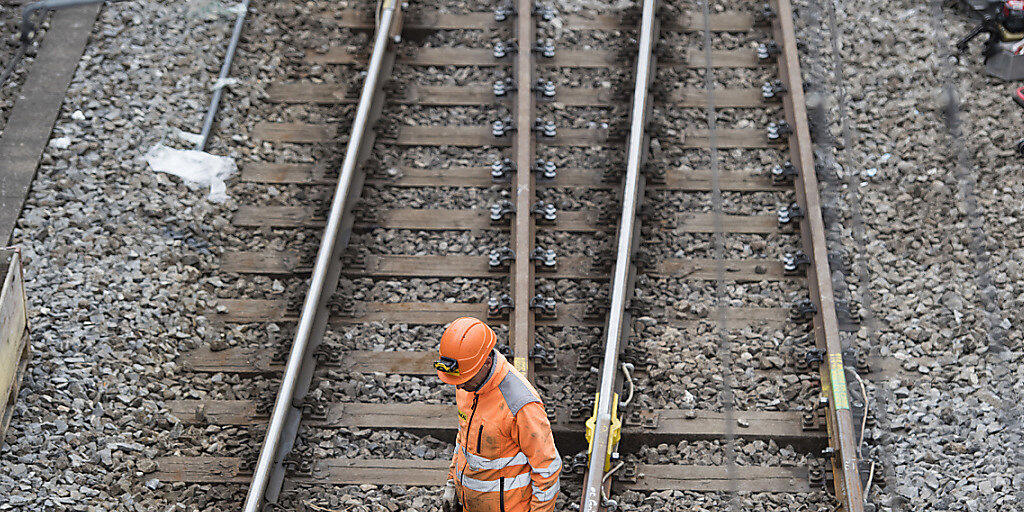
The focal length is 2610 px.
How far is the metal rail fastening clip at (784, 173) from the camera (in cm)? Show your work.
Edges: (769, 172), (797, 172)
Real span ≈ 20.6 cm
Span in the image = 797 - 769 = 28 px
Depth = focal length * real span / span in the image = 2610 * 20.6 / 28 = 1920.2 cm
